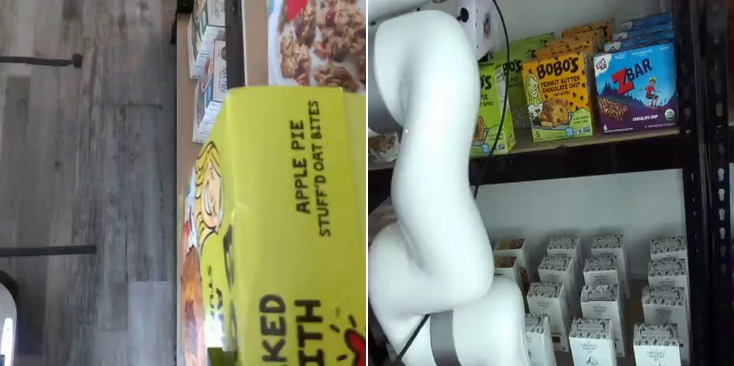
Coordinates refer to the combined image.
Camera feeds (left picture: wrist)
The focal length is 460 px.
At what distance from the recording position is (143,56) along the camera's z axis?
3.773 ft

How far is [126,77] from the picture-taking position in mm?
1127

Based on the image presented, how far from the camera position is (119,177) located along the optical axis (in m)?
1.050

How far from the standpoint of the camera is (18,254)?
981 mm

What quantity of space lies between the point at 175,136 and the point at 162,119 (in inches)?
2.10

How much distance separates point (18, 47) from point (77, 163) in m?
0.335

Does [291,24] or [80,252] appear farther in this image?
[80,252]

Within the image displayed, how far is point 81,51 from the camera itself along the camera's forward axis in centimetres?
113.9

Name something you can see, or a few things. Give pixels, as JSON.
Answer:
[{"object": "green box", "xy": [286, 229]}]

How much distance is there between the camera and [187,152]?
39.74 inches

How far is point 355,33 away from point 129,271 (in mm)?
818

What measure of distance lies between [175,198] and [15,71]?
19.27 inches

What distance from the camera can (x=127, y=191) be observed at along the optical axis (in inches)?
41.01

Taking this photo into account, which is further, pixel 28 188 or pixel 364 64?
pixel 28 188

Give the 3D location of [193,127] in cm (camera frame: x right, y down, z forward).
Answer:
(2.3, -12.2, 101.8)

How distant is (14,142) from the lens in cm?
105.5

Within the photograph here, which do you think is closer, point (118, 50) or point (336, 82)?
point (336, 82)

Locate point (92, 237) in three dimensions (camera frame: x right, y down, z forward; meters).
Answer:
(-0.198, 0.120, 1.004)
